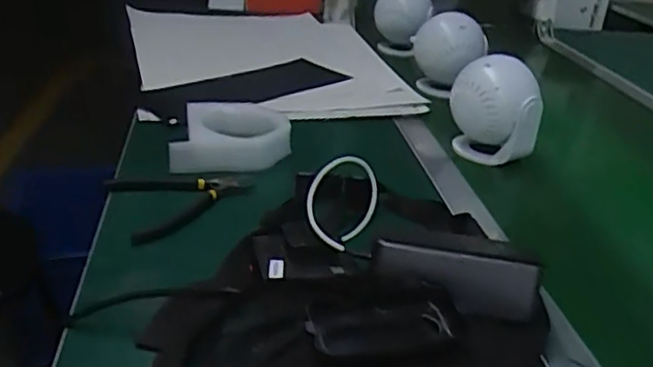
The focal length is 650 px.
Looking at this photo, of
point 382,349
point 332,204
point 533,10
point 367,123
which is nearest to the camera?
point 382,349

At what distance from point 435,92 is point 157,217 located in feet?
1.869

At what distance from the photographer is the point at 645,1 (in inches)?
79.76

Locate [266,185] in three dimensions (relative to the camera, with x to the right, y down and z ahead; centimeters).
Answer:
(-6.4, 0.2, 69.5)

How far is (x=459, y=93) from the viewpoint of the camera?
2.639 feet

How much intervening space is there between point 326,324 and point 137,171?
13.08 inches

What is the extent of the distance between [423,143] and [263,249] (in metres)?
0.510

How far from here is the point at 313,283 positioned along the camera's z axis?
19.09 inches

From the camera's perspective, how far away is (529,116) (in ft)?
2.505

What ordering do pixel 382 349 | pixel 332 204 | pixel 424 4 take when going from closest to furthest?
1. pixel 382 349
2. pixel 332 204
3. pixel 424 4

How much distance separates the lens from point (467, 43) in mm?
987

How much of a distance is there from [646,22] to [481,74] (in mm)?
1566

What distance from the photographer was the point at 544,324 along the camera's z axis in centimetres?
49.4

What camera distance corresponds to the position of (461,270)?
47.7 centimetres

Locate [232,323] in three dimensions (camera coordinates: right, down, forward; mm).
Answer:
(-68, 101, 468)

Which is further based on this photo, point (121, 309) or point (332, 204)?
point (332, 204)

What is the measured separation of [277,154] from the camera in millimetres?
748

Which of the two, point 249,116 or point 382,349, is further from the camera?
point 249,116

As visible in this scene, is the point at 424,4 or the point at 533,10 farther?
the point at 533,10

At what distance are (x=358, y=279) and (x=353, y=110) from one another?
444 mm

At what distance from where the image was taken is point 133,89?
93.2 centimetres

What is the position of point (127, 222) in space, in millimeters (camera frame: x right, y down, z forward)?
(-186, 36, 607)

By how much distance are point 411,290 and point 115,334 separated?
0.216m
